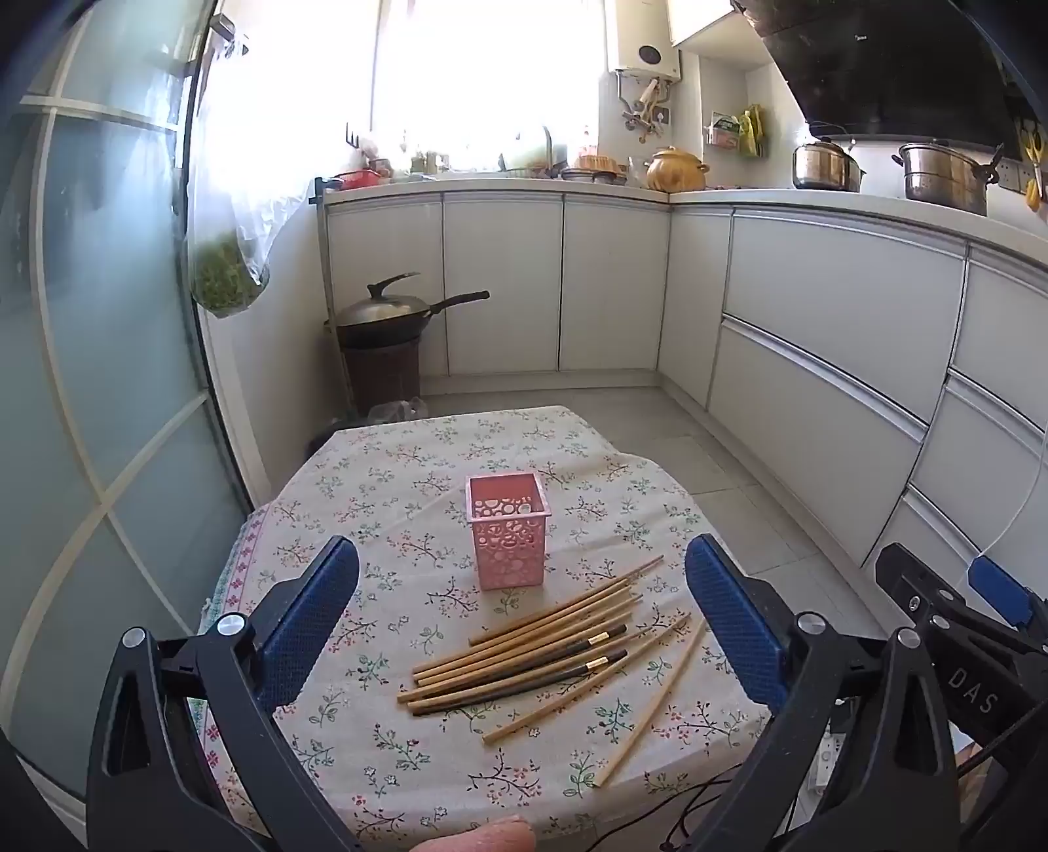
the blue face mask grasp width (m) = no blue face mask in this image
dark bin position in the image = x=382, y=373
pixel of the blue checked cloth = not found
